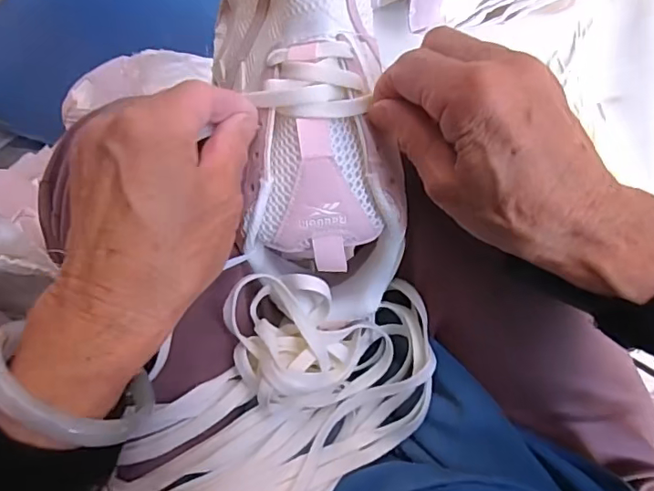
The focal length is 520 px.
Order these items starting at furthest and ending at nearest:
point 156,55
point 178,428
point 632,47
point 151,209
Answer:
1. point 632,47
2. point 156,55
3. point 178,428
4. point 151,209

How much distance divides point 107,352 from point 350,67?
16.8cm

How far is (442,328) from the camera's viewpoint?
0.311 m

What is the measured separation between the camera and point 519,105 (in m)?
0.192

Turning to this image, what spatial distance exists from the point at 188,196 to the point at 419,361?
17.5 centimetres

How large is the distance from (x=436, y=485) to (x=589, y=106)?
0.621m

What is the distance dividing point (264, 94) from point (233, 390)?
0.519ft

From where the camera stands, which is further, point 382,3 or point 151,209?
point 382,3

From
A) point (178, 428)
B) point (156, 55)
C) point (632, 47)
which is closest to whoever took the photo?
point (178, 428)

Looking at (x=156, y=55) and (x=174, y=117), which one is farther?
(x=156, y=55)

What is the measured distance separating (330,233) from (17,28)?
21.33 inches

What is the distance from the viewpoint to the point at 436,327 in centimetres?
31.3

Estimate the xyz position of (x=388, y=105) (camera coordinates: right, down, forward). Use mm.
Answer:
(28, -66, 238)

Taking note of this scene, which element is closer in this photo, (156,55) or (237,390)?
(237,390)

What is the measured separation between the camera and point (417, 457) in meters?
0.323

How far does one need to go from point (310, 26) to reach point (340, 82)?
3.2 cm

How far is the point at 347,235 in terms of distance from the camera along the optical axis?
0.263 meters

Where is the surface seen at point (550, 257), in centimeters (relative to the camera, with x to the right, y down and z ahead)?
(8.6, 0.4, 20.2)

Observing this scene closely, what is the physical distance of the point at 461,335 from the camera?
0.307 m

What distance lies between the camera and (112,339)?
18.6 cm

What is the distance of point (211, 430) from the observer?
288 mm

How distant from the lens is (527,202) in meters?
0.196

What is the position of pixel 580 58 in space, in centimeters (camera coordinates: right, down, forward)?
(35.4, -26.2, 70.9)
